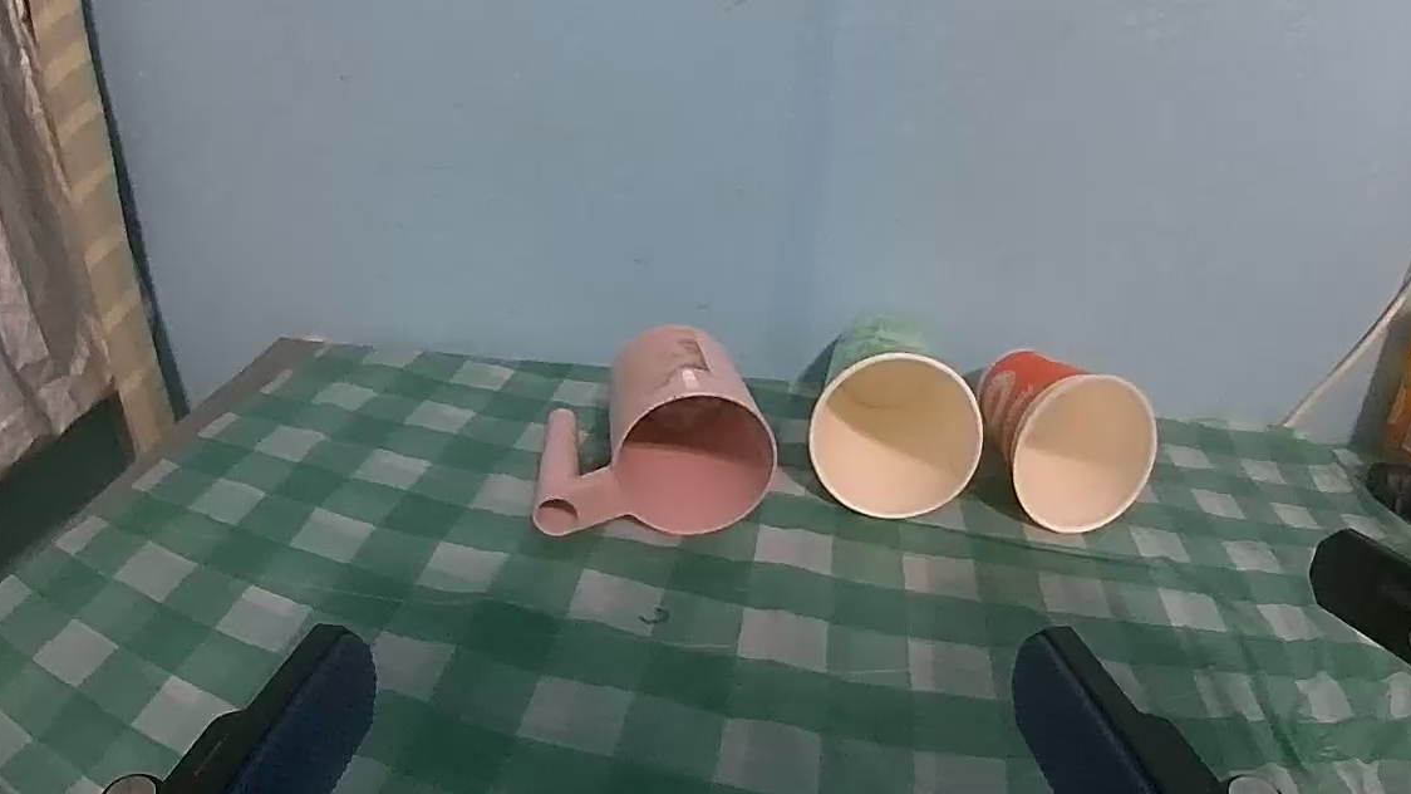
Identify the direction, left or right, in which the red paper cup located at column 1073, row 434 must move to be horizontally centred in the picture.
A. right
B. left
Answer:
B
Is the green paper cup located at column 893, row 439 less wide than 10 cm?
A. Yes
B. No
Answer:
A
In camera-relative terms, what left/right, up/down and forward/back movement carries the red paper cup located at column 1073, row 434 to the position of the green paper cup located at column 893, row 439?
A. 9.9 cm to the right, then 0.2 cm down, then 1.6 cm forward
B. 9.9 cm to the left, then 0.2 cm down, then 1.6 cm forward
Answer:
B
